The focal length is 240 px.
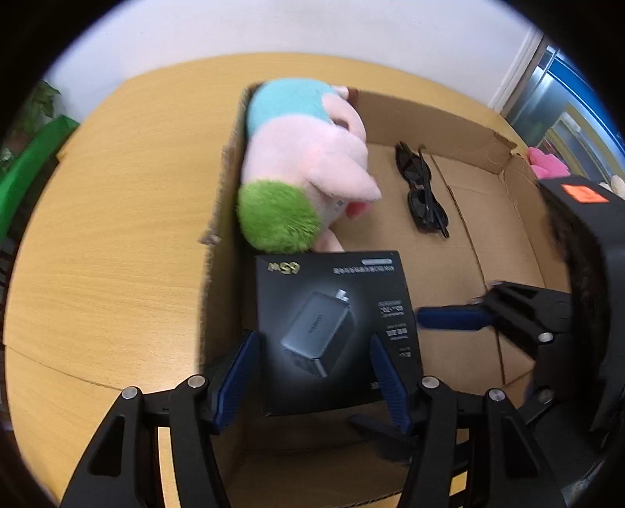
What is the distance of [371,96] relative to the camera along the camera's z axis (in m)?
0.225

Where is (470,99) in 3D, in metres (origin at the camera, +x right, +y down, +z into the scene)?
(0.553, -0.606, 0.549)

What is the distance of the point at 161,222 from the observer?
0.204m

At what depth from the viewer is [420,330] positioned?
19.2 cm

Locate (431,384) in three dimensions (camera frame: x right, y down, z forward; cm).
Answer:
(4.2, 4.1, 7.2)

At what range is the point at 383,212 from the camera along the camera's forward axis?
237 millimetres

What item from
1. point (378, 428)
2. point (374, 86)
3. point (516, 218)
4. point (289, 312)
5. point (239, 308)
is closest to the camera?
point (378, 428)

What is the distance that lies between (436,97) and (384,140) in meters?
0.412

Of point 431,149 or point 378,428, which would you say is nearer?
point 378,428

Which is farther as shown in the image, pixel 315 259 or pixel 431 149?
pixel 431 149

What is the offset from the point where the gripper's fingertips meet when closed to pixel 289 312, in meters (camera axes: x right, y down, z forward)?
(-0.014, -0.011, 0.007)

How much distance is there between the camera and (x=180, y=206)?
21.4cm

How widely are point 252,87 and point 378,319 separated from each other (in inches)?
9.70

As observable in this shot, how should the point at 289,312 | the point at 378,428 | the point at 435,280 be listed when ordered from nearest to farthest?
the point at 378,428 < the point at 289,312 < the point at 435,280

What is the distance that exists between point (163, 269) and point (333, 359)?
0.166 meters

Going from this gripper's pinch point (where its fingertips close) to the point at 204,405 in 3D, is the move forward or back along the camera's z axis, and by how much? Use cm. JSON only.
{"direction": "back", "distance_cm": 6.4}

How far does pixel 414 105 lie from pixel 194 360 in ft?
1.193

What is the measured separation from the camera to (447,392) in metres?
0.067

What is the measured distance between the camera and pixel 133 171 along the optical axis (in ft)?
0.750

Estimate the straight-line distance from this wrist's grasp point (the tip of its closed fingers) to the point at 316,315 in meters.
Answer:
0.012

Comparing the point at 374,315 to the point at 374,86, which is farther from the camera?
the point at 374,86

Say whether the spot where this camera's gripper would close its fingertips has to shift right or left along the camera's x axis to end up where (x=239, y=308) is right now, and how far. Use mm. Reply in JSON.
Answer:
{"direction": "left", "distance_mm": 53}

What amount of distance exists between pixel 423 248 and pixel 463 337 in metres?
0.099

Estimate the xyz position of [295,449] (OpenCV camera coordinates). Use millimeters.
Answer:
(-14, 134, 144)

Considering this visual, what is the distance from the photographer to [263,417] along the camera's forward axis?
151 millimetres

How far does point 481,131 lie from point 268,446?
0.470 meters

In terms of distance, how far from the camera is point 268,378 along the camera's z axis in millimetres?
122
